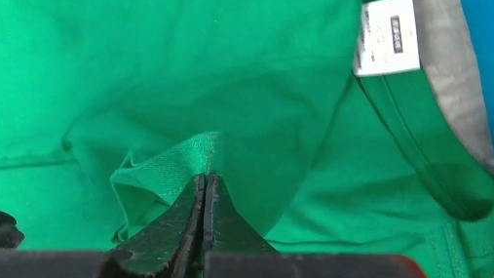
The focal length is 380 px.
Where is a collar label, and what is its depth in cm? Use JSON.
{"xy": [387, 35], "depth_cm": 16.2}
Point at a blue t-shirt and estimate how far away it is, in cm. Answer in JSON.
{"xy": [486, 3], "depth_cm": 14.0}
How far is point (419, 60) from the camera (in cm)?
16.8
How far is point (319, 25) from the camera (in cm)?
17.0
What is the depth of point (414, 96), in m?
0.172
